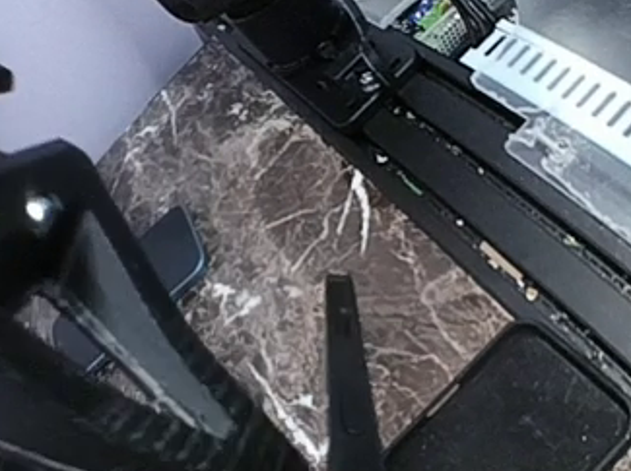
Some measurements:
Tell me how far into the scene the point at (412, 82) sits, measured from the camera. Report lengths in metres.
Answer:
0.397 metres
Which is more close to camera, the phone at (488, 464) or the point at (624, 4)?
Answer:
the phone at (488, 464)
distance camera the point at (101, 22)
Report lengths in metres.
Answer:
0.587 metres
